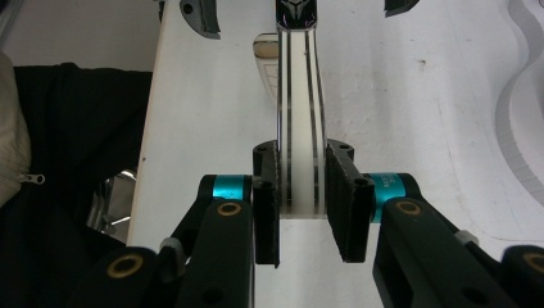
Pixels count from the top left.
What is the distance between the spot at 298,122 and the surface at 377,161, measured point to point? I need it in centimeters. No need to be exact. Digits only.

15

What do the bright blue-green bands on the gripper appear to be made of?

They appear to be made of shiny coloured metal.

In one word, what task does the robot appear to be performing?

Grasping

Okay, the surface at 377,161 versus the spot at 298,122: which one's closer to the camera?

spot at 298,122

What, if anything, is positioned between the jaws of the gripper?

A long, narrow object with a pale centre and dark lengthwise stripes is between the jaws.

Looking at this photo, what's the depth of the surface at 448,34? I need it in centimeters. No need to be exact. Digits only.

28

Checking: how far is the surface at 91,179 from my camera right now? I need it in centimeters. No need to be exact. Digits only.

39

